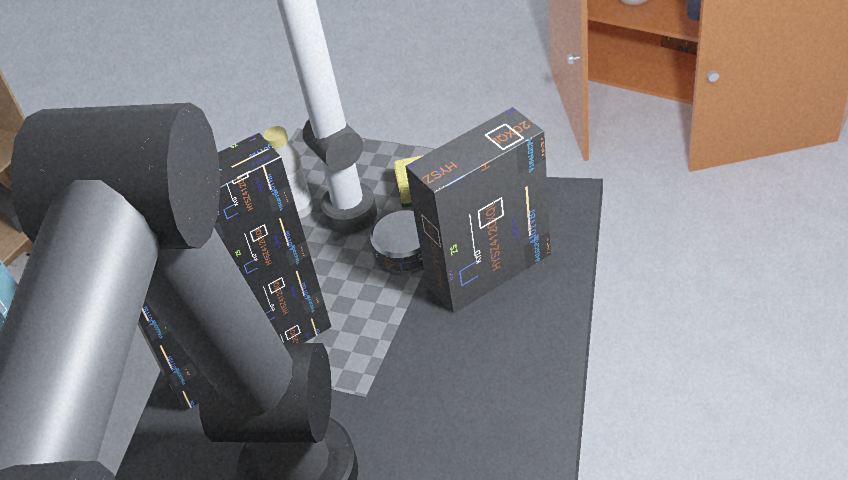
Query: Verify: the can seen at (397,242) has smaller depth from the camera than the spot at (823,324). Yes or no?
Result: Yes
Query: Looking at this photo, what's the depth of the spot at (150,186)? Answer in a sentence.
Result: The spot at (150,186) has a depth from the camera of 2.2 feet.
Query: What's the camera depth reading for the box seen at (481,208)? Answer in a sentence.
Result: The estimated depth of the box seen at (481,208) from the camera is 3.9 feet.
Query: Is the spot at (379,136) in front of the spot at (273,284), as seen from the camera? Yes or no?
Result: No
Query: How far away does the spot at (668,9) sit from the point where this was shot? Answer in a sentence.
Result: Along the camera's viewing axis, the spot at (668,9) is 9.3 feet out.
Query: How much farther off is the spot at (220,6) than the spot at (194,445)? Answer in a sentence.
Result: The depth gap between the spot at (194,445) and the farther spot at (220,6) is 7.7 feet.
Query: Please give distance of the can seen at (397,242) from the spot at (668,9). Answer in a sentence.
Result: Between the can seen at (397,242) and the spot at (668,9), the distance is 5.8 feet.
